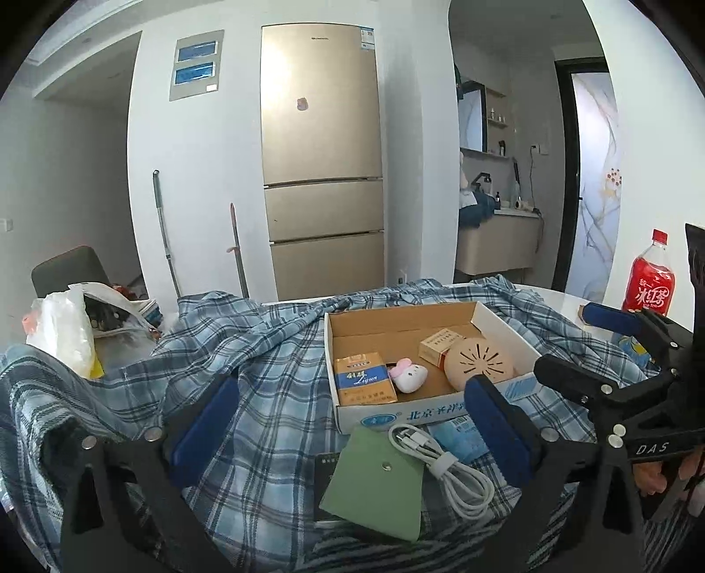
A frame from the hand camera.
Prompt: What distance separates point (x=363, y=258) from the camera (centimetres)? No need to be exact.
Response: 126 centimetres.

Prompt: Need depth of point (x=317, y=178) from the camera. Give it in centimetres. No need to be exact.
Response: 106 centimetres.

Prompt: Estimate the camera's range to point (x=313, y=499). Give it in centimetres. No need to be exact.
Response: 17 centimetres.

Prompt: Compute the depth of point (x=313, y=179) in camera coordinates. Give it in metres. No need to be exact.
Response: 1.06 metres.

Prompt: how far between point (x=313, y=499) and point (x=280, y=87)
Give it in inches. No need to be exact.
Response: 50 inches.

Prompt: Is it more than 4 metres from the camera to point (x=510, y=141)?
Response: No.

